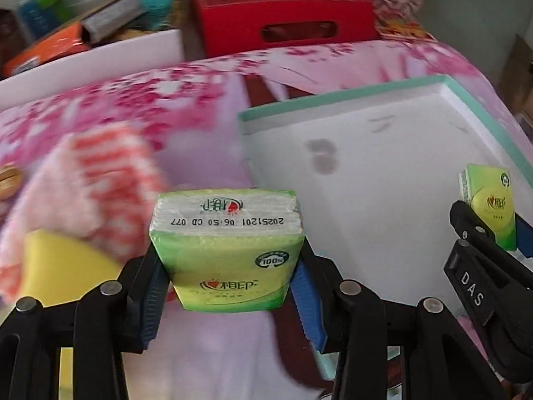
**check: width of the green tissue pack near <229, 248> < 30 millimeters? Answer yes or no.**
no

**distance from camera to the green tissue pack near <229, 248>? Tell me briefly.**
Somewhere near 88 millimeters.

